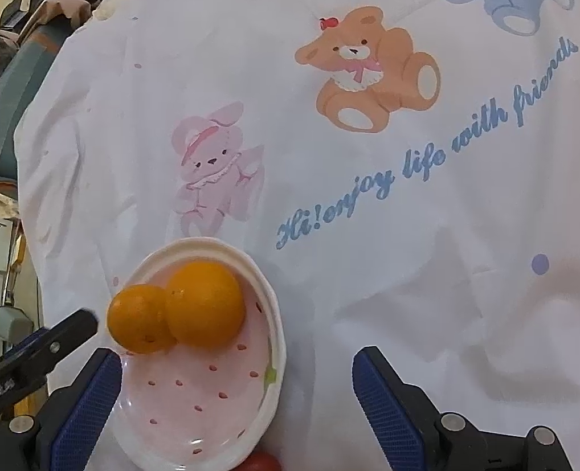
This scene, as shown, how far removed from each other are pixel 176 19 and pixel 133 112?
18.0 cm

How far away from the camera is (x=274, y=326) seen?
220 millimetres

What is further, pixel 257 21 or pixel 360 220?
pixel 257 21

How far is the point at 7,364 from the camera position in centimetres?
12.3

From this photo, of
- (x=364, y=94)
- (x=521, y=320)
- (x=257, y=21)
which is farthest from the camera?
(x=257, y=21)

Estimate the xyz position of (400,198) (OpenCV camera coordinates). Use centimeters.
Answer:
(7.0, -2.4, 21.4)

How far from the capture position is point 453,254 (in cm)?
18.8

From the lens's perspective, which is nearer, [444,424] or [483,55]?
[444,424]

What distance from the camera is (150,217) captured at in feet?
1.107

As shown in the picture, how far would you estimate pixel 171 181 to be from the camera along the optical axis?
340 millimetres

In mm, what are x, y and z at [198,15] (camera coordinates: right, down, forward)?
(-118, -322, 425)

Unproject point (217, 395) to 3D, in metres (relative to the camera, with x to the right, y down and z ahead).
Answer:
(-0.053, 0.123, 0.246)

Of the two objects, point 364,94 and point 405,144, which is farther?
point 364,94

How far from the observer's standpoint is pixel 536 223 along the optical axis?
0.527 feet

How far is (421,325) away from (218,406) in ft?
0.531

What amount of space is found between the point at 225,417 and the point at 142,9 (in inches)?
26.51

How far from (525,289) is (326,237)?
131 millimetres

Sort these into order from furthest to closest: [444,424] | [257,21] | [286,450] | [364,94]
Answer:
[257,21], [364,94], [286,450], [444,424]

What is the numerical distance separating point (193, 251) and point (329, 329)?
0.132 metres

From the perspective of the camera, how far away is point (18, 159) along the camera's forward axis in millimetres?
439

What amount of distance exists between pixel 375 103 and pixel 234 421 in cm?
25.4

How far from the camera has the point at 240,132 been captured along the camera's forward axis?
0.311 metres

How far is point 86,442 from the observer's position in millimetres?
71
